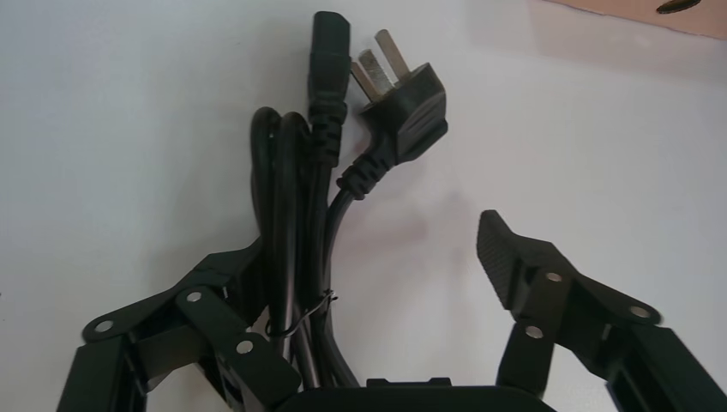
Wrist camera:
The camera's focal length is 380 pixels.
**So how far away from us is the spot at column 557, row 157 in this picture? Give it in cm. Reply in plain English.**
Estimated at 22.1 centimetres.

**Who is nearer to the camera, the spot at column 248, row 45 or the spot at column 37, row 293? Reply in plain English.**
The nearer one is the spot at column 37, row 293.

**Give me the range from the camera to the spot at column 603, row 209. Give it in cm. Reply in plain English.**
It's roughly 23.3 centimetres from the lens.

**Say the depth of the spot at column 345, row 154. Give it in cm. Reply in plain English.**
Roughly 17.2 centimetres from the viewpoint.

**how far away is the spot at column 52, row 71 from the camera in this shot
Give it in cm. Reply in plain English.**
I'd say 12.7 centimetres.

**At what distance from the camera does the spot at column 582, row 162 appear? Give it in cm. Reply in plain English.**
Roughly 22.8 centimetres from the viewpoint.

**how far the spot at column 248, row 45 from the spot at column 37, row 293
Give it in cm. Reply in plain English.**
My estimate is 11.8 centimetres.

**how far is the spot at column 52, row 71 from the spot at column 345, row 154 in real life
Give it in cm. Reply in plain English.**
roughly 11.0 centimetres

